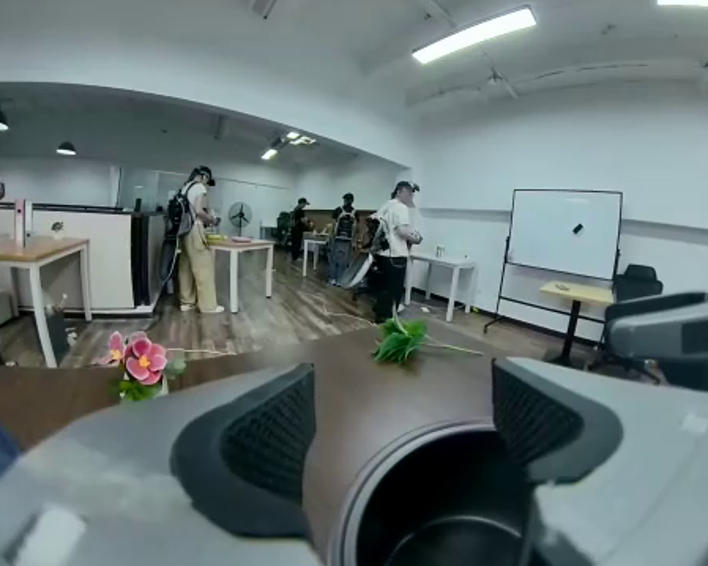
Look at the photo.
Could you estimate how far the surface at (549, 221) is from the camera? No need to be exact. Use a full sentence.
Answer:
Looking through the camera, the surface at (549, 221) is about 1.9 metres away.
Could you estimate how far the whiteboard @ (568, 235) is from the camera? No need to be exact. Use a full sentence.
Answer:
Looking through the camera, the whiteboard @ (568, 235) is about 1.8 metres away.
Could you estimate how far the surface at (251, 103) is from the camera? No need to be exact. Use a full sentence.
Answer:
Looking through the camera, the surface at (251, 103) is about 2.0 metres away.
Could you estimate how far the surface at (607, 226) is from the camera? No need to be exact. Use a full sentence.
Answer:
Looking through the camera, the surface at (607, 226) is about 1.4 metres away.
